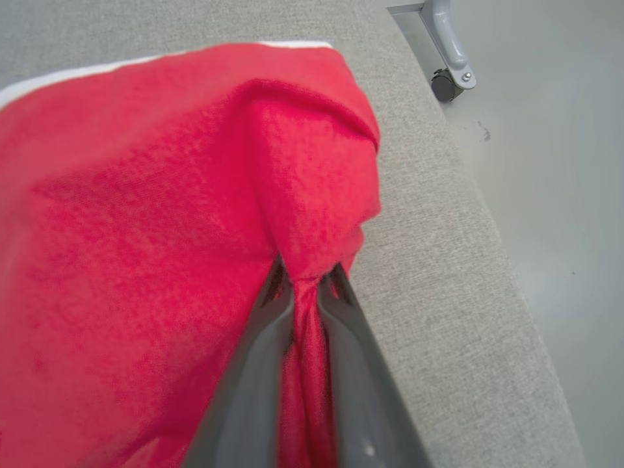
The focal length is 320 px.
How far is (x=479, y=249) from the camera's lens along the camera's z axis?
18.0 cm

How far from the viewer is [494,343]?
16.7 centimetres

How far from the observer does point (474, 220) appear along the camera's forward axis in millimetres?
185

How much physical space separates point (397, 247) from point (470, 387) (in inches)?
2.96

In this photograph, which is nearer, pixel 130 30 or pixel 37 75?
pixel 37 75

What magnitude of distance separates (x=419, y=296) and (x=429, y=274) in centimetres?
1.3

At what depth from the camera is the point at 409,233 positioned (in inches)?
6.99

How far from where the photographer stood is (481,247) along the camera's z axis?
181 millimetres

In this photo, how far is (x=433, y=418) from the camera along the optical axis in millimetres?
150

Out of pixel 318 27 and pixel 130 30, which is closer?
pixel 130 30

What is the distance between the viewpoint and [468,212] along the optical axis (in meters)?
0.186

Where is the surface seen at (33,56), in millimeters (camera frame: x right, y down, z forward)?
(-160, -102, 170)

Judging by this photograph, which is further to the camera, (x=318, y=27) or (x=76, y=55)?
(x=318, y=27)

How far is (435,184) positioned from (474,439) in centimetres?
13.0

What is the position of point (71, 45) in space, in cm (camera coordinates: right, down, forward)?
(-14.2, -11.1, 17.6)

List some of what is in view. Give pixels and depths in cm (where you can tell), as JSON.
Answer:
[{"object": "table", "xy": [430, 195], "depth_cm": 18.7}, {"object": "folded red garment", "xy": [125, 246]}]

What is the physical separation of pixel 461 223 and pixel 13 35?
28.6 centimetres

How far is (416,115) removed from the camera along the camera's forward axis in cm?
20.2
